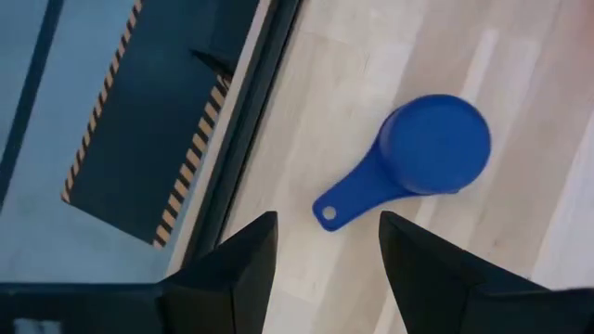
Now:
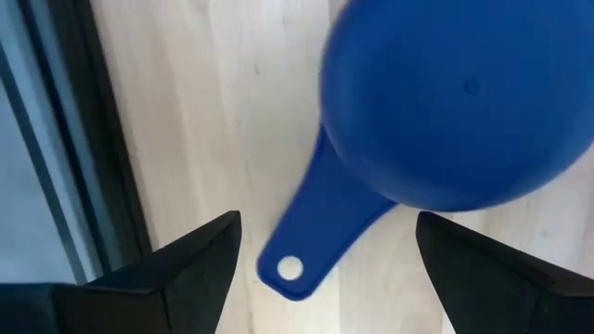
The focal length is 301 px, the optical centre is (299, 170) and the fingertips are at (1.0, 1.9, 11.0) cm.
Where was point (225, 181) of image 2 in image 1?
[308, 155]
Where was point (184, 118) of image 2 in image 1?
[302, 120]
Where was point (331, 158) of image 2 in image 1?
[374, 161]
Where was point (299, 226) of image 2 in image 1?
[341, 192]
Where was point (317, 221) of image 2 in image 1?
[352, 193]
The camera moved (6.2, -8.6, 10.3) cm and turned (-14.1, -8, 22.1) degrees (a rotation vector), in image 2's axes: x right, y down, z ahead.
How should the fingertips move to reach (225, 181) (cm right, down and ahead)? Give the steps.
Match in image 1: (308, 155)
Lens distortion: small
Corrected for the turn = (308, 155) rotated by (14.1, 8, -22.1) degrees = (330, 69)
Disparity in y = 69 - 181 = -112 px
Pixels from centre = 69 - 170 = -101 px
Depth = (focal length * move down - pixels from centre * move ahead) / disparity = (301 * (-8.6) - (-101) * 10.3) / (-112) = (-2588.6 - (-1040.3)) / (-112) = -1548.3 / (-112) = 13.8 cm
Right of the camera = (x - centre x) * depth / focal length = (225 - 299) * 13.8 / 301 = -3.4 cm
Down from the camera = (y - centre y) * depth / focal length = (181 - 170) * 13.8 / 301 = 0.5 cm
Offset = (right, down, depth) - fingertips = (-3.4, 0.5, 13.8) - (1.0, 1.9, 11.0) = (-4.4, -1.4, 2.8) cm
Would the fingertips close on that exact spot? no
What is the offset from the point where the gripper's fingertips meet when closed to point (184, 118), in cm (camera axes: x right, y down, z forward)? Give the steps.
Match in image 1: (302, 120)
Lens distortion: small
Corrected for the turn = (302, 120) rotated by (14.1, 8, -22.1) degrees = (310, 35)
Disparity in x = 310 - 184 = 126 px
Pixels from centre = 310 - 299 = 11 px
Depth = (focal length * move right - pixels from centre * move ahead) / disparity = (301 * 6.2 - 11 * 10.3) / 126 = (1866.2 - 113.3) / 126 = 1752.9 / 126 = 13.9 cm
Right of the camera = (x - centre x) * depth / focal length = (184 - 299) * 13.9 / 301 = -5.3 cm
Down from the camera = (y - centre y) * depth / focal length = (118 - 170) * 13.9 / 301 = -2.4 cm
Offset = (right, down, depth) - fingertips = (-5.3, -2.4, 13.9) - (1.0, 1.9, 11.0) = (-6.3, -4.3, 2.9) cm
Would the fingertips close on that exact spot? no
